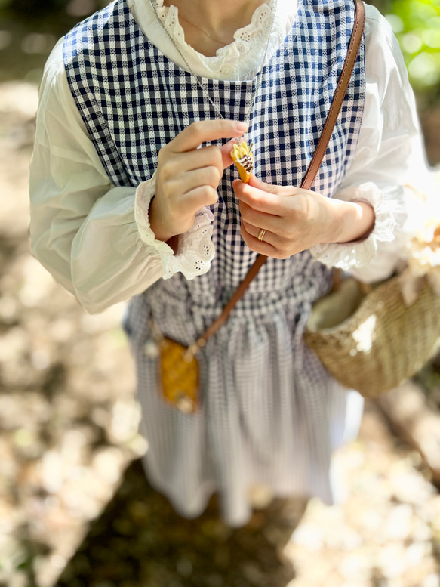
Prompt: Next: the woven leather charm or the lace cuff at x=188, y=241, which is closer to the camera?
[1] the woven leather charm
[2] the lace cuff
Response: 2

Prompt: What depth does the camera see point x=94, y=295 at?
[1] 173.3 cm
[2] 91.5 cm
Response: 2

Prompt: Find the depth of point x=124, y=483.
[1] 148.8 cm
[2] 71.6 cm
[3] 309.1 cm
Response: 1

